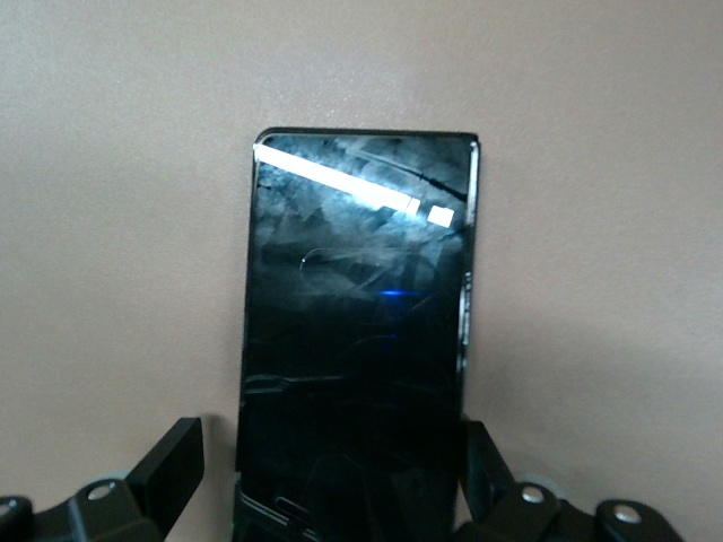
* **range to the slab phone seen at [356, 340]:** 14 cm
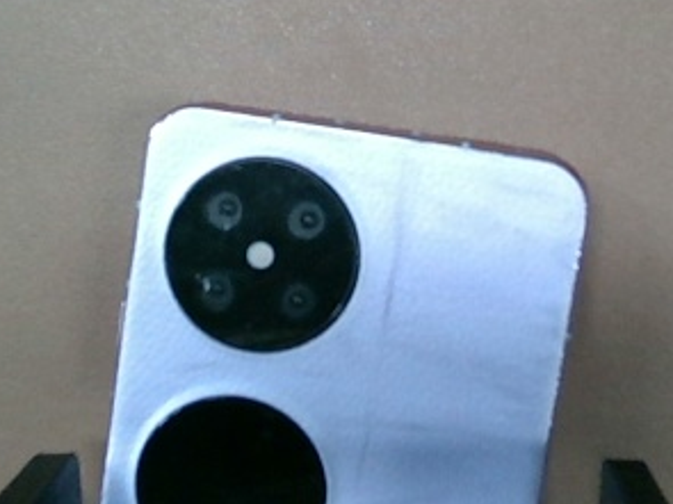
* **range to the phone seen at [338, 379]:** 15 cm
